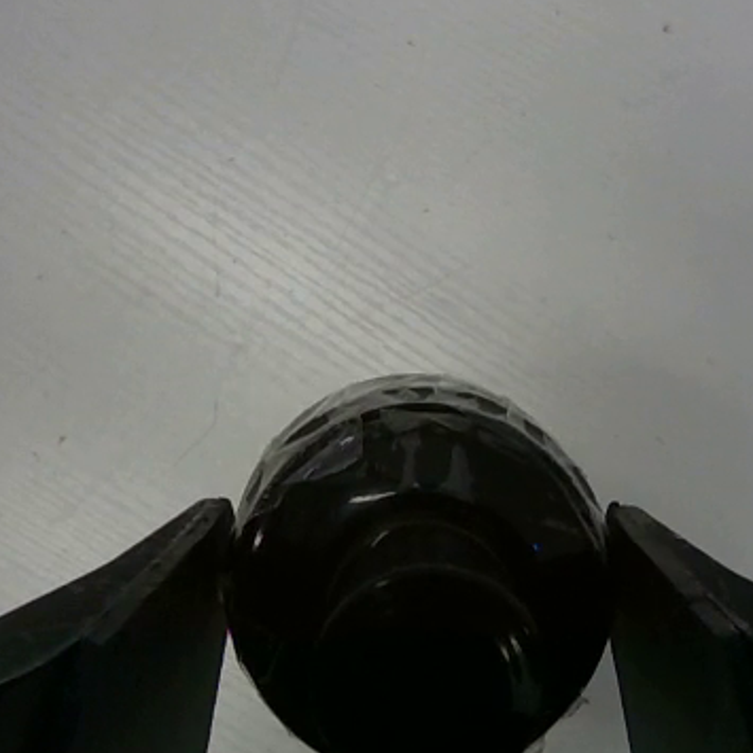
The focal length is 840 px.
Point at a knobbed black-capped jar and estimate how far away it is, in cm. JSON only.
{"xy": [421, 586], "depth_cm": 10.5}
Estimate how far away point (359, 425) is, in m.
0.13
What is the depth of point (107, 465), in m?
0.22
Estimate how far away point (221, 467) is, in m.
0.22
